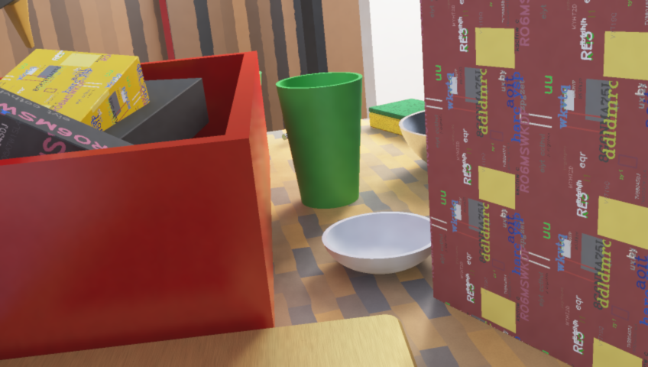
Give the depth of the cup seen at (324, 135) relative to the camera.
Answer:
22.0 inches
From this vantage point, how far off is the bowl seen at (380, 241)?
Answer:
19.5 inches
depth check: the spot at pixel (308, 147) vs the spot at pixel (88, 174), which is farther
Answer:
The spot at pixel (308, 147)
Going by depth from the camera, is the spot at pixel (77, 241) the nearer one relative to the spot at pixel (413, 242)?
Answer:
Yep
